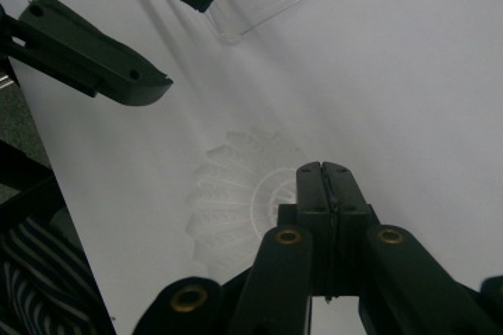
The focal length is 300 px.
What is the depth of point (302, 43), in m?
0.239
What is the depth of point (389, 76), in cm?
22.8
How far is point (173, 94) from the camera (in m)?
0.234
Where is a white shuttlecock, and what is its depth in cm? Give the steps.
Location: (245, 177)
Edges: (195, 258), (280, 135)
Apparent size = sqrt((280 - 195)^2 + (258 - 135)^2) = 150 px
True size ≈ 10.2 cm
Distance = focal length * true size / apparent size = 300 * 10.2 / 150 = 20.4 cm
